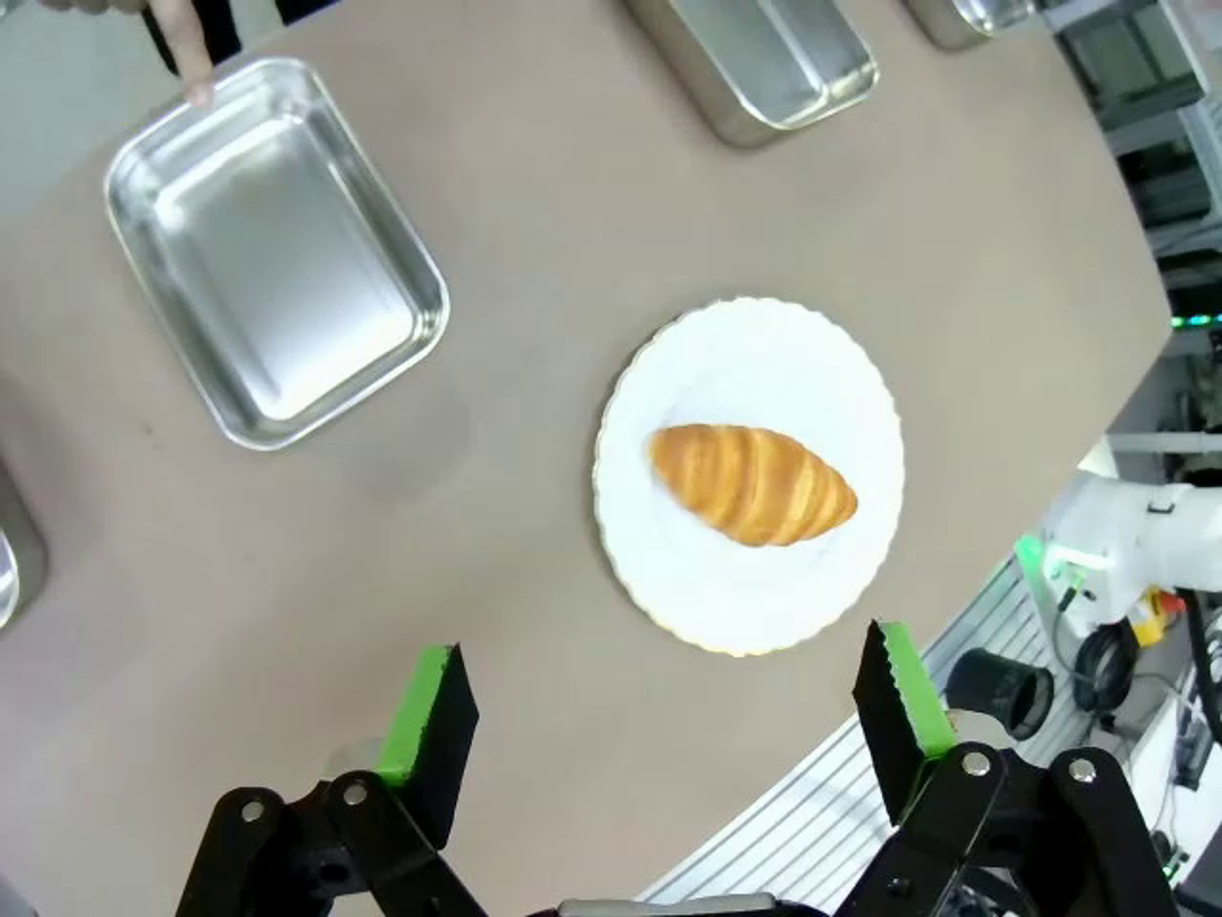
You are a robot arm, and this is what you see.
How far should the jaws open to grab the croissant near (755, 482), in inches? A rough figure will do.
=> Best guess: 3 in.
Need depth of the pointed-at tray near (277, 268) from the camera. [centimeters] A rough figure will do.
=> 33 cm.
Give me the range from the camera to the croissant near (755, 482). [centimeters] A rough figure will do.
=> It's 39 cm away.
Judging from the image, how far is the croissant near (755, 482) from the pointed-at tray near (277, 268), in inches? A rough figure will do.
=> Best guess: 11 in.
